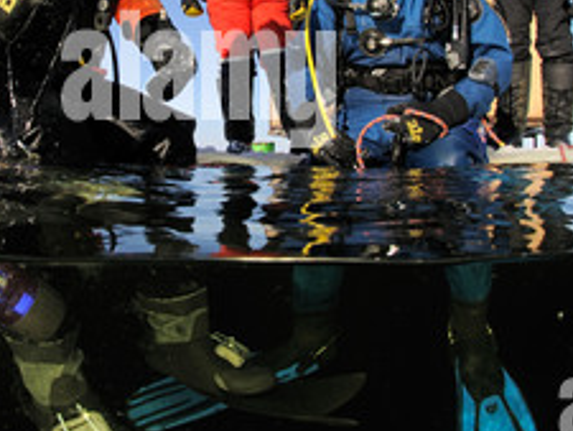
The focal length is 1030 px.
How far is it from the black glove at column 166, row 57 over to the spot at column 98, row 348? Answer: 1.02 m
What distance is the black glove at column 166, row 57 from the camera at? Answer: 2.66 m
Give me the depth of the spot at column 70, row 98. Answer: 2.51 m
For this image, determine the depth of the spot at column 98, row 348. Answer: 1.81 m
Could you check if the spot at column 141, row 136 is closer to the camera than 1.4 m? Answer: nope
